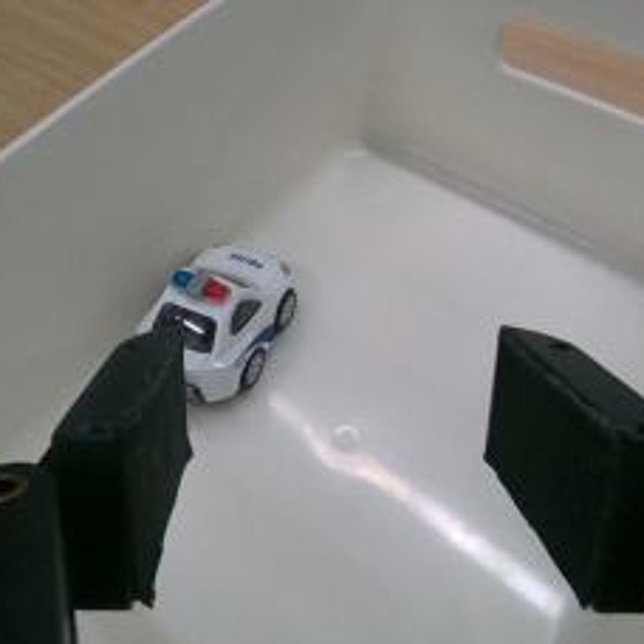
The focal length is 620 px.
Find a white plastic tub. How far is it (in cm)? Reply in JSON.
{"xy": [323, 131], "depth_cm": 26.0}
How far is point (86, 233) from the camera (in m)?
0.200
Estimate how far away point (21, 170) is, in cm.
17.3
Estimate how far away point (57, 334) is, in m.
0.211
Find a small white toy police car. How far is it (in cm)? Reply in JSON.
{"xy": [227, 300], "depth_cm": 20.3}
